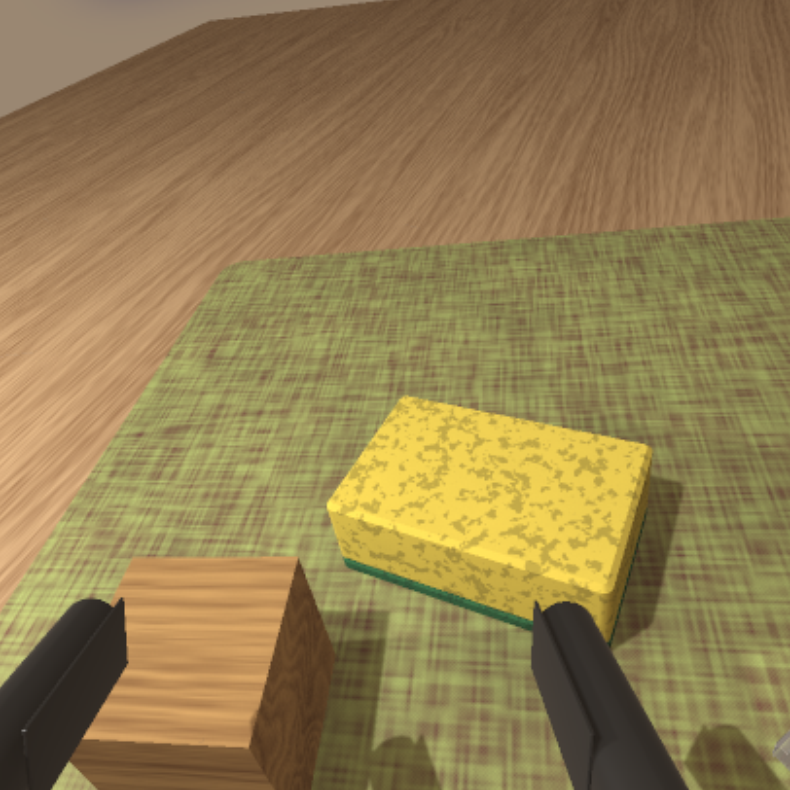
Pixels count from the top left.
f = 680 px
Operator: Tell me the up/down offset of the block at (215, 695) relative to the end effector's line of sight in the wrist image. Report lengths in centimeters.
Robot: down: 4.3 cm
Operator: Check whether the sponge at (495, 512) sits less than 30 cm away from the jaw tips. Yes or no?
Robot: yes
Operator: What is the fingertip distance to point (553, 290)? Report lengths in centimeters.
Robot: 31.5 cm
